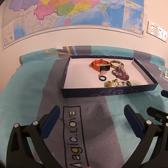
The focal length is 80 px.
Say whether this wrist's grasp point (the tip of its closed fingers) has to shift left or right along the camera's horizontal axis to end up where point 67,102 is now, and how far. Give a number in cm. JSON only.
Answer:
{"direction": "left", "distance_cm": 5.3}

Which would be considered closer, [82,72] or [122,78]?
[122,78]

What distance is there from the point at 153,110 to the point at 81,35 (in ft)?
1.32

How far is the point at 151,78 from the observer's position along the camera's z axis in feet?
0.69

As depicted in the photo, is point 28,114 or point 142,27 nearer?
point 28,114

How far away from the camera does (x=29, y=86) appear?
22.2 centimetres

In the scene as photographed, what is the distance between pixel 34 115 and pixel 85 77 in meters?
0.18

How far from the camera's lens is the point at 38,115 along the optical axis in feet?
0.50

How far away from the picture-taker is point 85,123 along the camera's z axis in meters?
0.14

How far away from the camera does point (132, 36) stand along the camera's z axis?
327 millimetres

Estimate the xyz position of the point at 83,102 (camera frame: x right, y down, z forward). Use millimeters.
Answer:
(-1, 44, 182)

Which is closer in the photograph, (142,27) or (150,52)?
(142,27)

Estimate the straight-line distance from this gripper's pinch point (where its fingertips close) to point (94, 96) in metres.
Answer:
0.06

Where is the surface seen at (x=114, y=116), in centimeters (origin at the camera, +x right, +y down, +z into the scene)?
(6.6, 7.0, 15.3)

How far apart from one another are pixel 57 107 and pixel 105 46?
1.264 ft

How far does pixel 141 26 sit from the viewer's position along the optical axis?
27.4 cm

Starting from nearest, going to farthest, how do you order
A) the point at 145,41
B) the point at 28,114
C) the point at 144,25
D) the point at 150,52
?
the point at 28,114
the point at 144,25
the point at 145,41
the point at 150,52

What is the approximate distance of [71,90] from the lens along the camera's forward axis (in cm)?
17.4

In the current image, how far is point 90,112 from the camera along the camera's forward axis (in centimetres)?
16.4

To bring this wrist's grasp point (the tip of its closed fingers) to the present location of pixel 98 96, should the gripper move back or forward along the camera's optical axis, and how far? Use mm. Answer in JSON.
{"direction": "forward", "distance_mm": 63}

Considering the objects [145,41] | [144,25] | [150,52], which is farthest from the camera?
[150,52]

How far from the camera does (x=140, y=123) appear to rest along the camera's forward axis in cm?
5.9

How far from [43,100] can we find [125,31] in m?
0.47

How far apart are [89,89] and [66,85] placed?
79 millimetres

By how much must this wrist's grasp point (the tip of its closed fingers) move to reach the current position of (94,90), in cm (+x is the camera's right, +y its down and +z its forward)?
(1.1, -1.9, 4.7)

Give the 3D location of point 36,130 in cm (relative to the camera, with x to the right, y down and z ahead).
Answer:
(-4.7, 4.4, 5.6)

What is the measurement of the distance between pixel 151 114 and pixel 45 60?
1.549 feet
